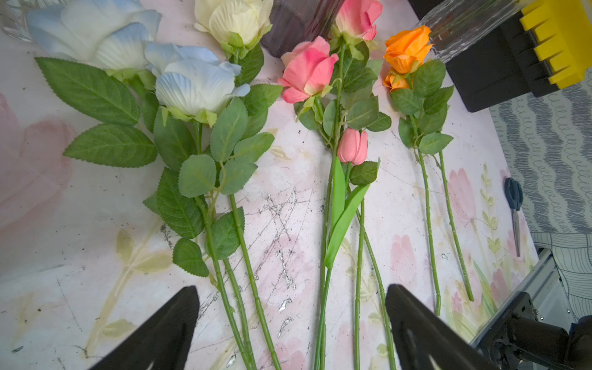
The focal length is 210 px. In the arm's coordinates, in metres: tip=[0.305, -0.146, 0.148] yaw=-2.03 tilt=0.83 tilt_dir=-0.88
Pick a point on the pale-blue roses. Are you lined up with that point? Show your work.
Pale-blue roses: at (195, 83)
Spot straight below the gripper: (239, 267)
Error right in the image ≈ -0.055 m
Error up in the image ≈ 0.132 m
Image right, in the arm's axes = (cos(yaw), sin(yaw)) = (cos(-2.03), sin(-2.03)) = (-0.443, -0.896)
Image up, in the arm's axes = (-sin(yaw), cos(yaw)) = (0.896, -0.443)
Move = error right × image right + error up × image up = -0.055 × (-0.443, -0.896) + 0.132 × (0.896, -0.443) = (0.143, -0.009) m
Target = tip + move = (0.305, -0.146) + (0.143, -0.009) = (0.448, -0.155) m
Length of the move = √(0.143² + (-0.009)²) = 0.143 m
Lined up (within 0.02 m)? 0.143 ≥ 0.02, so no
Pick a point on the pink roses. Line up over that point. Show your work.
Pink roses: at (307, 68)
Spot straight below the gripper: (239, 267)
Error right in the image ≈ 0.052 m
Error up in the image ≈ 0.200 m
Image right, in the arm's axes = (cos(yaw), sin(yaw)) = (cos(-2.03), sin(-2.03)) = (-0.443, -0.896)
Image up, in the arm's axes = (-sin(yaw), cos(yaw)) = (0.896, -0.443)
Move = error right × image right + error up × image up = 0.052 × (-0.443, -0.896) + 0.200 × (0.896, -0.443) = (0.156, -0.135) m
Target = tip + move = (0.305, -0.146) + (0.156, -0.135) = (0.461, -0.281) m
Length of the move = √(0.156² + (-0.135)²) = 0.206 m
Lined up before moving (within 0.02 m)? 0.206 ≥ 0.02, so no
